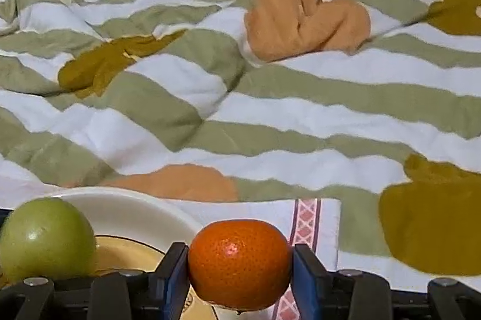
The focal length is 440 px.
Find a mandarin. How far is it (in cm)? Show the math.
Position in the image: (238, 264)
Edge pixels: (240, 219), (240, 312)
Size in pixels = 312 - 219 = 93 px
Real size ≈ 2.9 cm
Depth = focal length · real size / size in pixels = 440 · 2.9 / 93 = 13.7 cm
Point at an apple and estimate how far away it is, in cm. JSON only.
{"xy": [45, 239], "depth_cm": 19.4}
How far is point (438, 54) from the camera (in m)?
0.67
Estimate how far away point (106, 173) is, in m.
0.53
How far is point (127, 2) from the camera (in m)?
0.85
